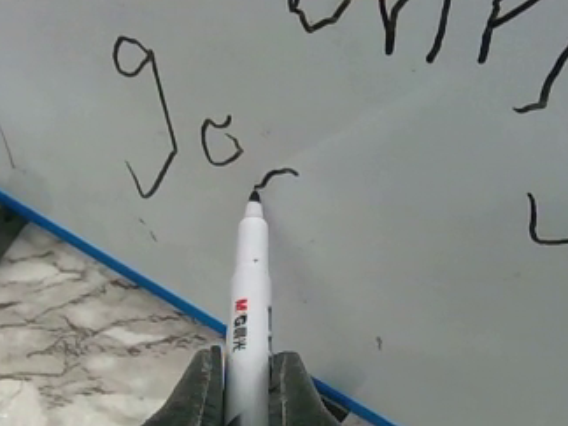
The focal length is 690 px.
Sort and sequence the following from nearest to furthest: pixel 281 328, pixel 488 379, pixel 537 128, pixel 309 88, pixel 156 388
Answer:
1. pixel 537 128
2. pixel 309 88
3. pixel 488 379
4. pixel 281 328
5. pixel 156 388

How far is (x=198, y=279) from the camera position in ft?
0.74

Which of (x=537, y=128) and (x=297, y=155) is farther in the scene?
(x=297, y=155)

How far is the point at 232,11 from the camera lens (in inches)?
6.05

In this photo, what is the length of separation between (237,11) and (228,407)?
85mm

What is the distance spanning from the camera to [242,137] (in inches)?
6.88

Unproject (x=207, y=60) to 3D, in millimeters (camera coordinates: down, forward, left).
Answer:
(-35, 166, 18)

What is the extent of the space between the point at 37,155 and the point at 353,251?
0.370 ft

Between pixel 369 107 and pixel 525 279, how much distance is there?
0.05 m

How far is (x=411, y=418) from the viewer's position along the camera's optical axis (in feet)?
0.71

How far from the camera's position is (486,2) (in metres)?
0.12

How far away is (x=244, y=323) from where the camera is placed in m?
0.15

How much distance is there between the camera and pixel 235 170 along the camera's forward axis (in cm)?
18.3

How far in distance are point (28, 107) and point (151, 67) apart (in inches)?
2.32

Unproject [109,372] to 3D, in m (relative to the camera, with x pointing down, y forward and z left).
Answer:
(0.060, 0.253, 0.065)

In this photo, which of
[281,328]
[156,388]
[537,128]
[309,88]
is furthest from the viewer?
[156,388]

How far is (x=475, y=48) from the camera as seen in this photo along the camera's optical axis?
0.13 m

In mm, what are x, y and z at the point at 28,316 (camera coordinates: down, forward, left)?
(39, 259, 97)

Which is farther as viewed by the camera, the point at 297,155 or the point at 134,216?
the point at 134,216

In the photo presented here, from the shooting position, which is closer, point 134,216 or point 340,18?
point 340,18

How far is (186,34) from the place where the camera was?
0.16 metres

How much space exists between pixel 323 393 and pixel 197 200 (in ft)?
0.26

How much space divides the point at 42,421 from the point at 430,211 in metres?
0.17
